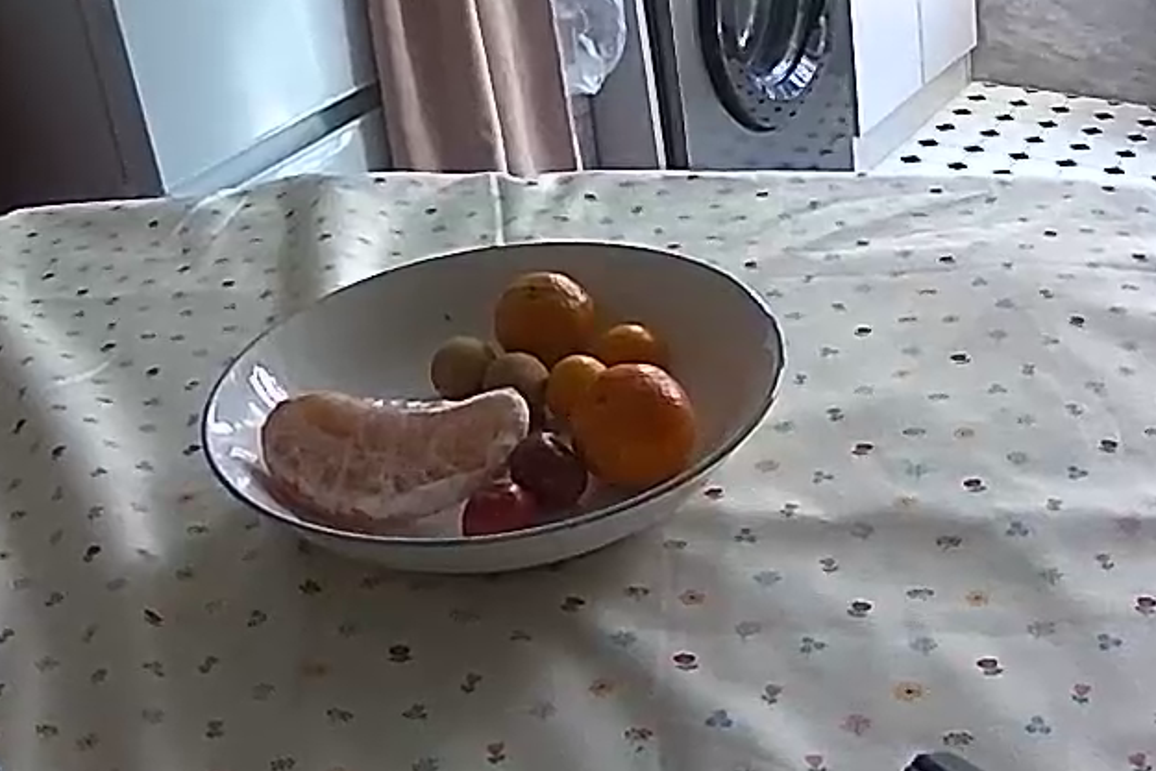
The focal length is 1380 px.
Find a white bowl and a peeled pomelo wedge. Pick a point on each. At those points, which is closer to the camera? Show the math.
White bowl: at (365, 339), depth ≈ 55.1 cm
Peeled pomelo wedge: at (344, 455), depth ≈ 46.6 cm
Compare the depths: 46.6 < 55.1
Closer: peeled pomelo wedge
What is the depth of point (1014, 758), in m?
0.331
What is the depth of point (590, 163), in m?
1.877
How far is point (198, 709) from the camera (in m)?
0.410
